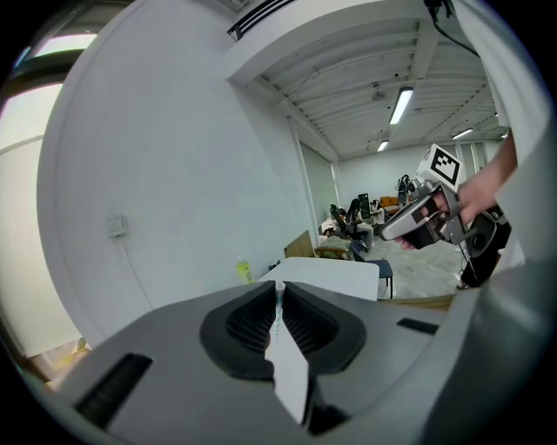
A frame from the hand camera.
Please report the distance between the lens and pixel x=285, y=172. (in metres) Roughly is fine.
1.43
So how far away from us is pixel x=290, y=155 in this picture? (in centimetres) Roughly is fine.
161
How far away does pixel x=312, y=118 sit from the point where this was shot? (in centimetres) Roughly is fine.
219
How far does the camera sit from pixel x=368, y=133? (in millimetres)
2931
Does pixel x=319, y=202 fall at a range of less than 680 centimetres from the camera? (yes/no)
yes
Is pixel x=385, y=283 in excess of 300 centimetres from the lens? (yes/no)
no
